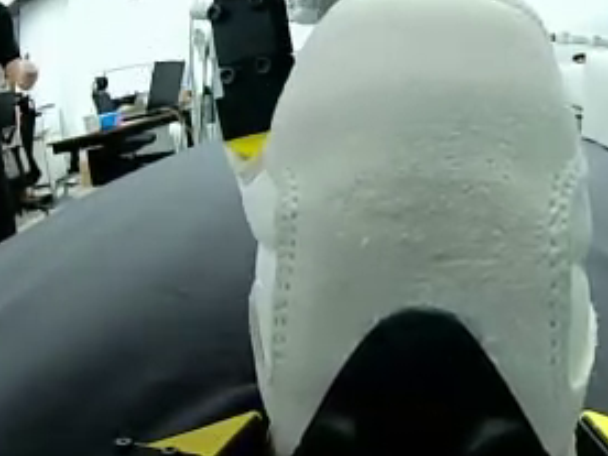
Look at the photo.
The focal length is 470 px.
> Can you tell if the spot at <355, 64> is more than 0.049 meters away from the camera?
Yep
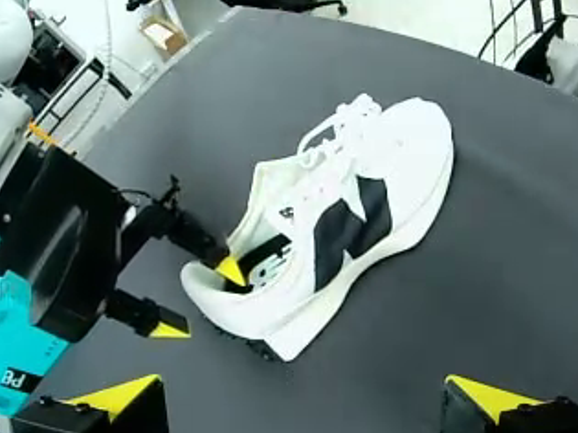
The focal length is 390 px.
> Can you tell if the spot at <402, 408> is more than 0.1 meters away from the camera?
Yep
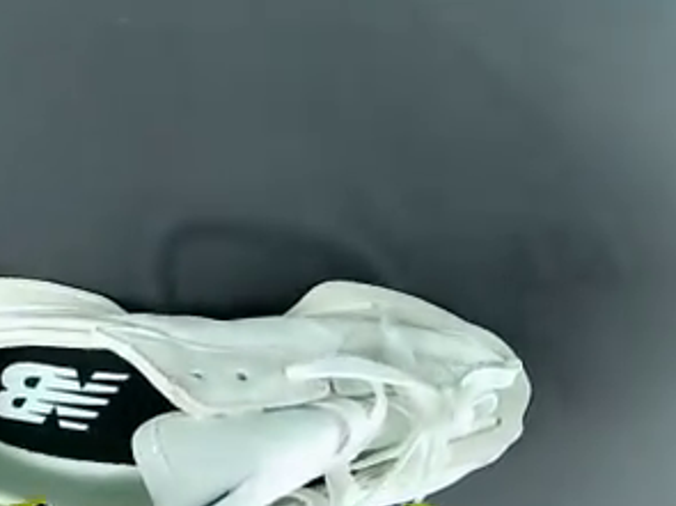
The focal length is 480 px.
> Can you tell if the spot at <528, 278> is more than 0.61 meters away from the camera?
Nope
